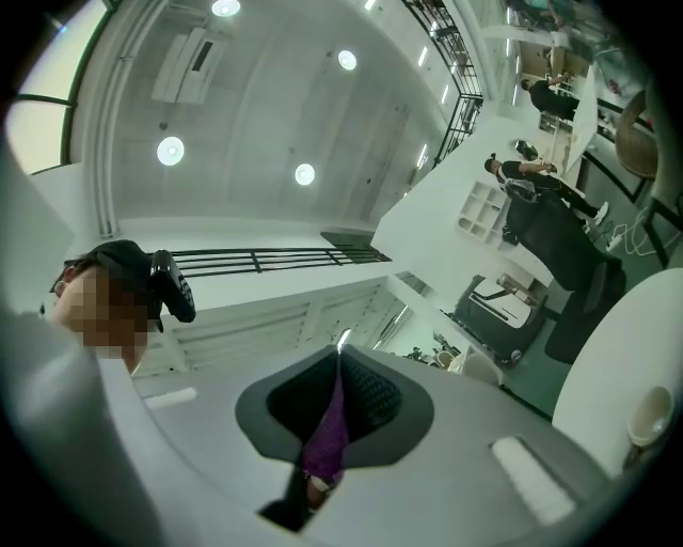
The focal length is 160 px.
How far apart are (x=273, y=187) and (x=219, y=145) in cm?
172.7

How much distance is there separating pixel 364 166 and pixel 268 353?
586.1 cm

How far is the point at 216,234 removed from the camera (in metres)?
2.846

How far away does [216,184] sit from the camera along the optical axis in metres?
3.091

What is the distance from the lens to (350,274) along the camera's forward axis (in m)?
2.565

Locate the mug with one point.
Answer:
(647, 418)

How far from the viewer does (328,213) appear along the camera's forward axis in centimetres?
525.3

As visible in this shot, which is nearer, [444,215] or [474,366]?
[474,366]

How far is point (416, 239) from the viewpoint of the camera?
3.405 m

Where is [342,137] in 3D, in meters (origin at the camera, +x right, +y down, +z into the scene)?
(0.047, -3.831, 4.007)

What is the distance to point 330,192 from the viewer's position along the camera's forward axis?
4887 millimetres

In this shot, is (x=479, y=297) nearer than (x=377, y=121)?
Yes

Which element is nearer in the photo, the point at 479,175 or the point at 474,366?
the point at 474,366

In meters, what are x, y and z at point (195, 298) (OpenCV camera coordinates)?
(-1.330, 0.288, 1.180)

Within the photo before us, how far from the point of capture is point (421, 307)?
102.09 inches

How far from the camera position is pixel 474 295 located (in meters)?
1.677

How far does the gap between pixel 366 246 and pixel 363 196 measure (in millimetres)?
2167

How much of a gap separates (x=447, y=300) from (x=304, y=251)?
308.6 cm
